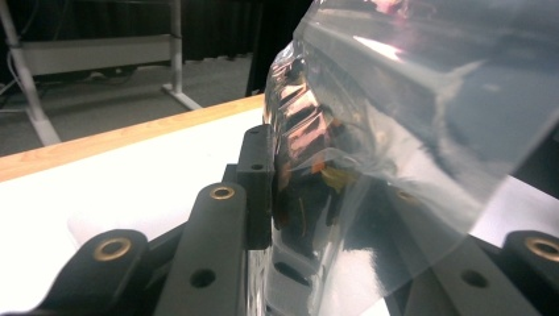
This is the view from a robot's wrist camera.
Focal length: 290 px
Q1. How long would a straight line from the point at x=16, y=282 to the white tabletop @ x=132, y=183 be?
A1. They're about 13.1cm apart.

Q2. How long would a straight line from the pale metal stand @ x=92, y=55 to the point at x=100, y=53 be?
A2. They're about 4.0cm apart.

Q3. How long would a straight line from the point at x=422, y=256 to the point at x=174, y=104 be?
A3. They're about 193.6cm apart.

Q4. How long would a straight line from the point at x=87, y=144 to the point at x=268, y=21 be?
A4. They're about 122.3cm apart.

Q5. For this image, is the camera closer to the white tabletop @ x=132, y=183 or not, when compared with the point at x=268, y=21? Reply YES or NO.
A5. YES

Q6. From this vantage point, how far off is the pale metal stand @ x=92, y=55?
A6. It's 145.4cm away.

